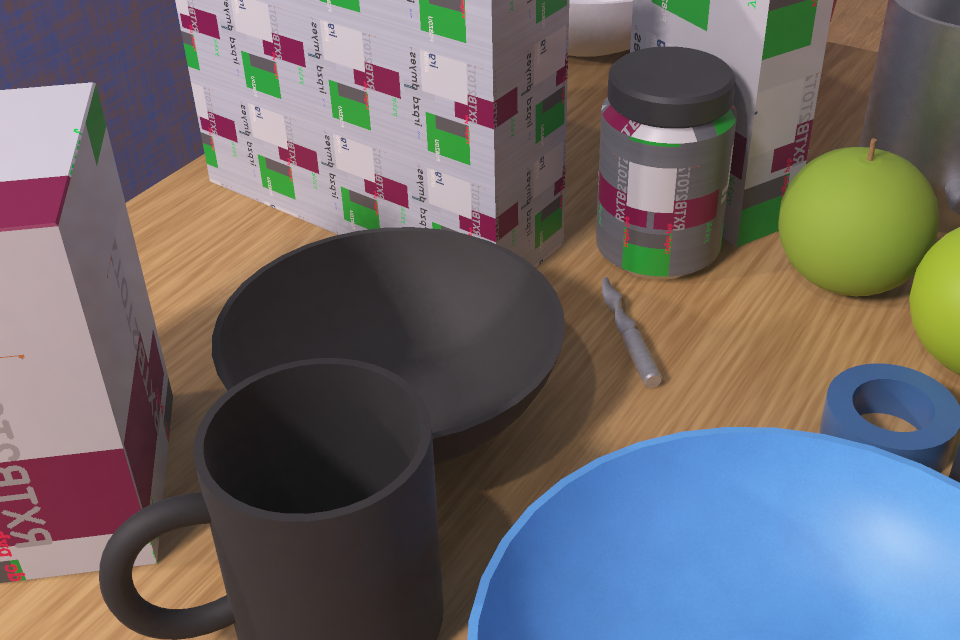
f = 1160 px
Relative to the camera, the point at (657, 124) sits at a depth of 51.6cm.
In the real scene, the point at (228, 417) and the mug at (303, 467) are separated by 4.6cm, point to point.
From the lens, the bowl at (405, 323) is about 53.1cm away.
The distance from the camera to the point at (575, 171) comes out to 65.5cm.
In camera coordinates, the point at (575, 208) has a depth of 62.4cm.
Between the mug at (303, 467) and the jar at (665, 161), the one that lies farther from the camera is the jar.
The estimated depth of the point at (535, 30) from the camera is 50.1cm.
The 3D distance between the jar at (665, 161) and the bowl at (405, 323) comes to 13.9cm.
